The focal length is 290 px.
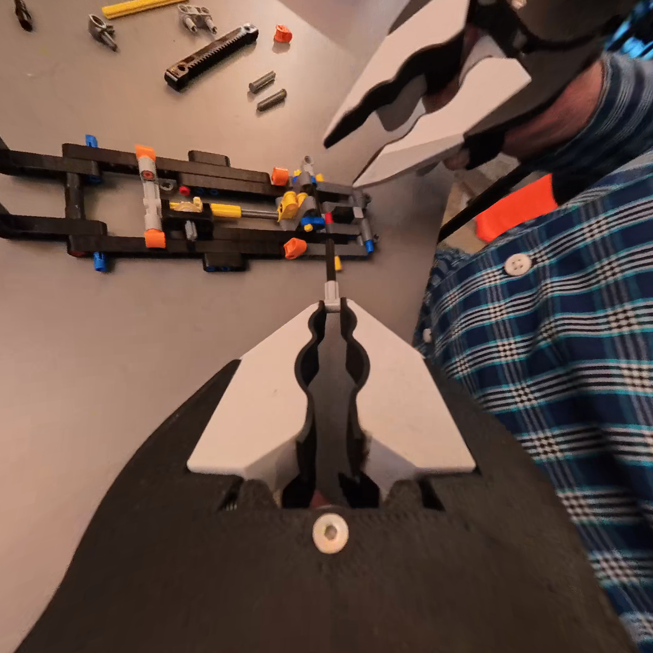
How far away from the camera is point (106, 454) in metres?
0.121

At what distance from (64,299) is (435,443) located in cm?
16.4

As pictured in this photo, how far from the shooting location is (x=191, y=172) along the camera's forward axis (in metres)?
0.167

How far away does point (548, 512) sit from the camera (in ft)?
0.177

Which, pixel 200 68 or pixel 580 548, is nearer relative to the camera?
pixel 580 548

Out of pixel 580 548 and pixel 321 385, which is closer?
pixel 580 548

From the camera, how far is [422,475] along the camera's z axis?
2.41 inches

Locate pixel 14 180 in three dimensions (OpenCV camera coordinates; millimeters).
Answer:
(-147, -68, 141)

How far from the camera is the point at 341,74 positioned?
0.276 m

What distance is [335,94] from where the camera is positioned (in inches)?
10.36

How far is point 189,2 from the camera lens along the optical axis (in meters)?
0.225

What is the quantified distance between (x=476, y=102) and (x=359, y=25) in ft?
0.858

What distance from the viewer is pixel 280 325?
172mm

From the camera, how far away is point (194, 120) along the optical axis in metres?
0.193

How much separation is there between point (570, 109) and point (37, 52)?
1.038 feet

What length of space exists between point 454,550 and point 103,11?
0.316m

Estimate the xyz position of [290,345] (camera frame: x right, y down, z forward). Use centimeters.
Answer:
(-1.2, 0.7, 10.0)

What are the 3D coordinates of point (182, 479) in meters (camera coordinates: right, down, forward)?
(-0.031, 0.033, 0.061)

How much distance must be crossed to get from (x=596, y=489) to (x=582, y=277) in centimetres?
8.7

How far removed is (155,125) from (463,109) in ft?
0.588

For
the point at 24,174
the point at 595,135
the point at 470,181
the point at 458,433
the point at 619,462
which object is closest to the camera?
the point at 458,433

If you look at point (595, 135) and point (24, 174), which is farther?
point (595, 135)

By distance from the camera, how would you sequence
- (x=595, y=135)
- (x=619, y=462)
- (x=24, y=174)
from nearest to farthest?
(x=619, y=462)
(x=24, y=174)
(x=595, y=135)
